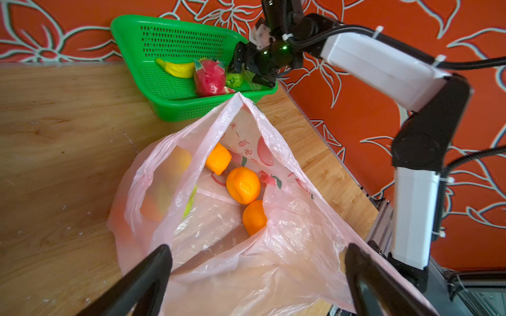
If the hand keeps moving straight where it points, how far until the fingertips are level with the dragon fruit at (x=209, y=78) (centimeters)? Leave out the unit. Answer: 42.5
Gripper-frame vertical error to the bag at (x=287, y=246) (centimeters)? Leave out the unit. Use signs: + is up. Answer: -19.0
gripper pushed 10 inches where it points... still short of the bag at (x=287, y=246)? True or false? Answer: False.
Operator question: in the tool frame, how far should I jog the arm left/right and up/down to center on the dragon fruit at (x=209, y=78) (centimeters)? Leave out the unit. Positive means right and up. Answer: [-11.4, 4.3]
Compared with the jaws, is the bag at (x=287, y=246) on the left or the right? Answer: right
